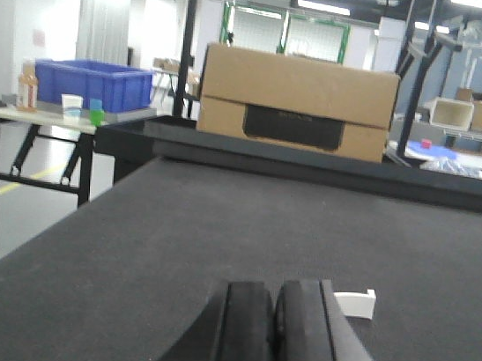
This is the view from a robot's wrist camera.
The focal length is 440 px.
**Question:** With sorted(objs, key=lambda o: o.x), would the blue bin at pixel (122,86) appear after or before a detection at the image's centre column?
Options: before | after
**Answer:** before

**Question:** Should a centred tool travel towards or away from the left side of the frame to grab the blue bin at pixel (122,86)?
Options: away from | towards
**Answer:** towards

